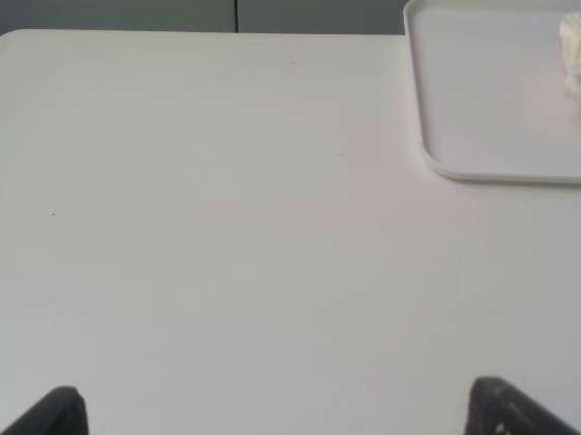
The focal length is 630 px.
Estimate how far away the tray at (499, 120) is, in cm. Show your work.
True size ≈ 13.3 cm
Edges: (417, 91), (562, 91)
Size in the image = 562 - 417 = 145 px
Depth = focal length * true size / size in the image = 630 * 13.3 / 145 = 57.8 cm
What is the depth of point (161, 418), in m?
0.380
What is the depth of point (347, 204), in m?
0.493
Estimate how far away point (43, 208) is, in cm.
48.6
